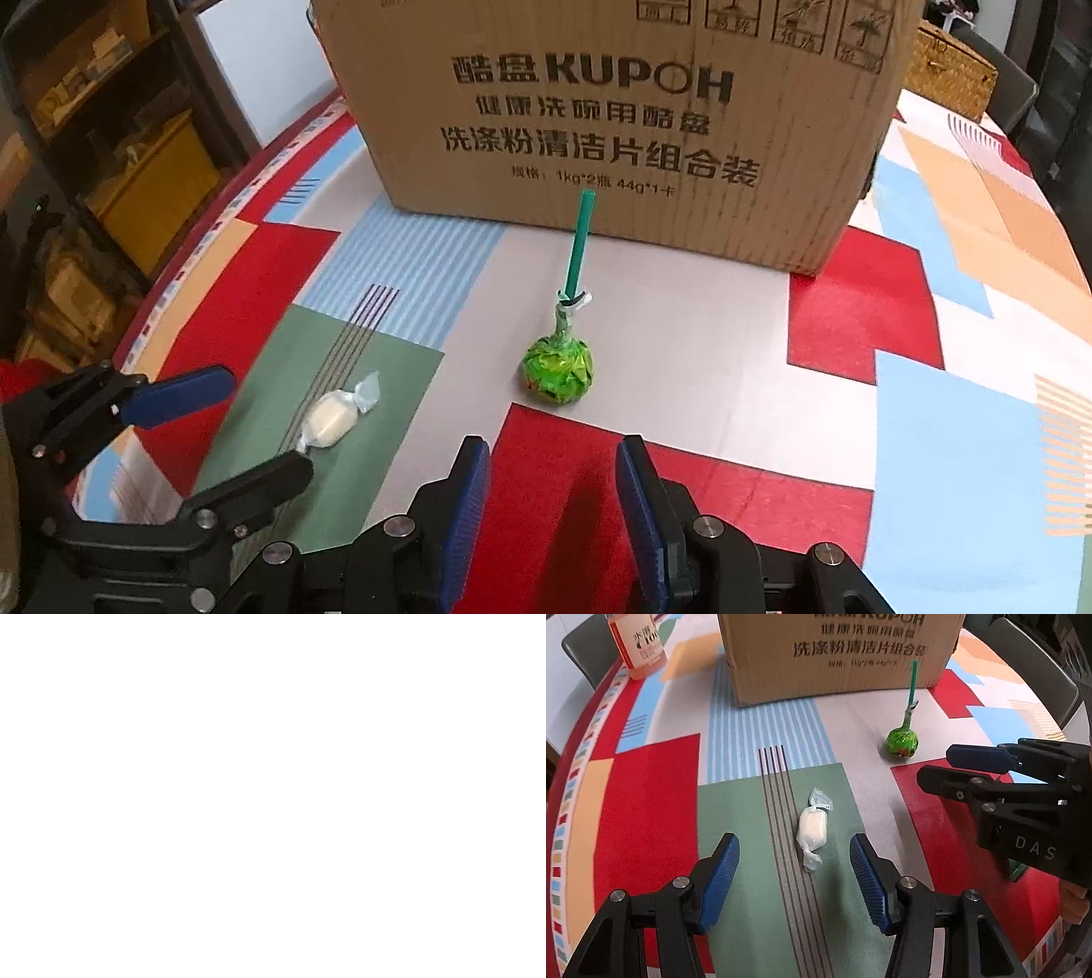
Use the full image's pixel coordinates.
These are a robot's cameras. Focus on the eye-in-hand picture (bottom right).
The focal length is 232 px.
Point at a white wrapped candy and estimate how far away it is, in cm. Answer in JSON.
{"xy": [812, 828], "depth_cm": 13.5}
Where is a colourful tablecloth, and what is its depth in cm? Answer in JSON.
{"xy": [646, 794], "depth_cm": 16.0}
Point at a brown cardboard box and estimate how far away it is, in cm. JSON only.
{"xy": [835, 617], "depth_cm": 14.2}
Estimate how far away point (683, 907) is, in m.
0.07
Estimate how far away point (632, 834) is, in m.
0.14
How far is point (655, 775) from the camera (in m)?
0.17
